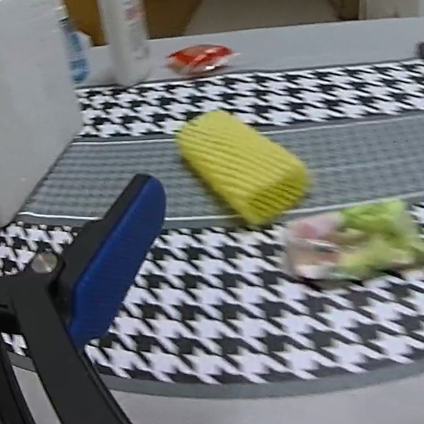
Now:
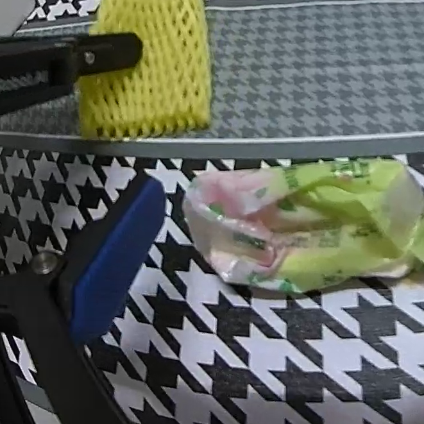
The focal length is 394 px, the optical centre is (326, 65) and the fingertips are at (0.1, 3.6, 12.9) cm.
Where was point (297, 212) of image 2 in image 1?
[348, 232]
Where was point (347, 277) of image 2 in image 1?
[380, 265]
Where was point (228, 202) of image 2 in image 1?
[311, 231]
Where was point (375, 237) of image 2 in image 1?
[394, 239]
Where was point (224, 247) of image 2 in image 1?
[305, 262]
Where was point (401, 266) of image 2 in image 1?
[409, 257]
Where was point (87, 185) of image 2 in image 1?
[188, 247]
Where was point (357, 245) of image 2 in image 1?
[384, 244]
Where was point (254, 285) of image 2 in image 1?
[329, 277]
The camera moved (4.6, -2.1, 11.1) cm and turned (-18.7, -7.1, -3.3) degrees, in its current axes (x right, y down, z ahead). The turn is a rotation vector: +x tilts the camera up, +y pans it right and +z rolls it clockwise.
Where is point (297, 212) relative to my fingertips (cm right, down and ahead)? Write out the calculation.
Same point in image 1: (348, 232)
Lens distortion: too large to triangulate
Estimated depth ~ 11.4 cm
Right of the camera ~ -0.9 cm
Down from the camera ~ 4.5 cm
Offset = (right, down, depth) - fingertips = (-0.9, 4.5, 11.4) - (0.1, 3.6, 12.9) = (-1.0, 0.9, -1.5) cm
If I closed now, would that point be between the fingertips? yes
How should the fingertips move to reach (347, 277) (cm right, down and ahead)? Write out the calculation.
Same point in image 1: (380, 265)
Lens distortion: too large to triangulate
Estimated depth ~ 11.2 cm
Right of the camera ~ 0.7 cm
Down from the camera ~ 6.7 cm
Offset = (right, down, depth) - fingertips = (0.7, 6.7, 11.2) - (0.1, 3.6, 12.9) = (0.6, 3.1, -1.7) cm
If I closed now, would that point be between the fingertips? no
